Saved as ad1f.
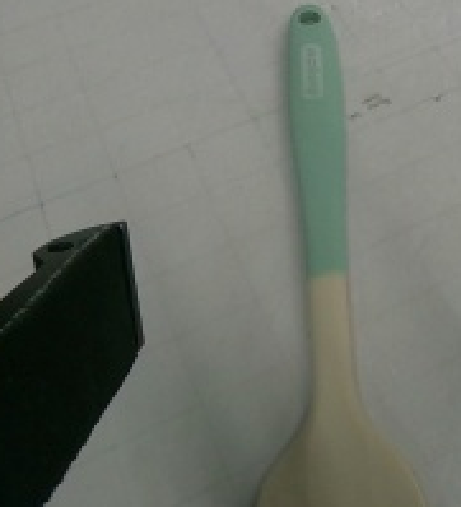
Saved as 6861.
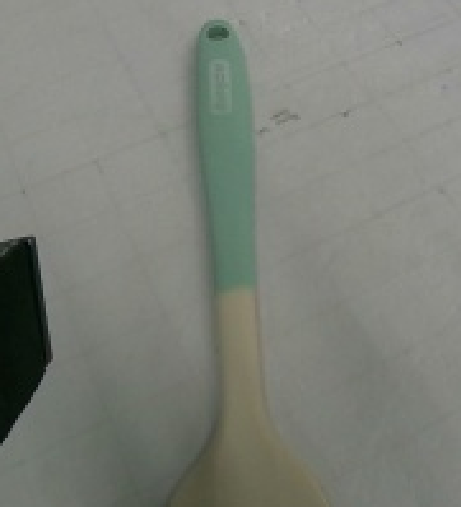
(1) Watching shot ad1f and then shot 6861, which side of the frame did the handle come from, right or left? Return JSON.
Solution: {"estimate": "right"}
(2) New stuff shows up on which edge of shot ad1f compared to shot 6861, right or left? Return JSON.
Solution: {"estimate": "left"}
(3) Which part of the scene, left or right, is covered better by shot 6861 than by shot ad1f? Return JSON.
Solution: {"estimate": "right"}
